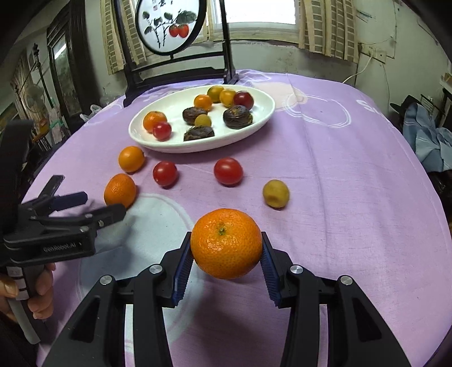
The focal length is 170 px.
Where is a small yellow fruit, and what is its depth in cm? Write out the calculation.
Location: (275, 191)
Endpoints: (276, 179), (276, 207)
Size in pixels = 207 - 179 = 28 px
Real size ≈ 2.7 cm
Distance from the camera = focal length · real size / size in pixels = 170 · 2.7 / 28 = 16.4 cm
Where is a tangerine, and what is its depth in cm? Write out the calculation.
Location: (226, 238)
Endpoints: (190, 243), (262, 243)
Size in pixels = 262 - 190 = 72 px
Real size ≈ 4.2 cm
Distance from the camera = focal length · real size / size in pixels = 170 · 4.2 / 72 = 9.9 cm
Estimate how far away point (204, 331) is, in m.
0.101
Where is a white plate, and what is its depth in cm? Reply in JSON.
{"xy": [171, 105], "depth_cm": 33.9}
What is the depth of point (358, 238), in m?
0.130
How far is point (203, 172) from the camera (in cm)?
20.9
